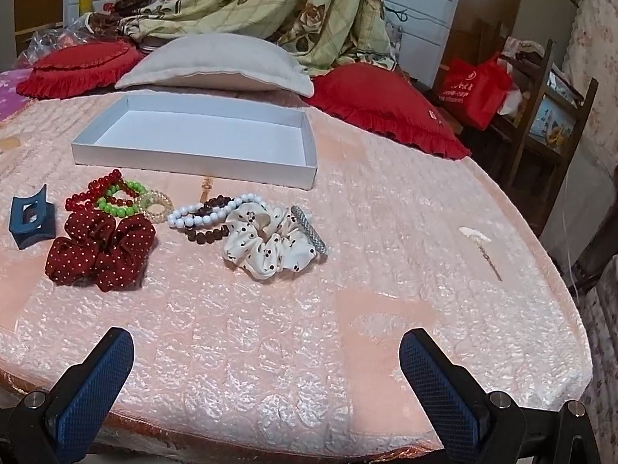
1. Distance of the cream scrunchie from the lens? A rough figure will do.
~298 millimeters
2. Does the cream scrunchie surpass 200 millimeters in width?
no
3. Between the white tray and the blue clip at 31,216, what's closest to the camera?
the blue clip
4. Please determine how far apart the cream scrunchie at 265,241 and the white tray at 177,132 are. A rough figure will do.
~283 millimeters
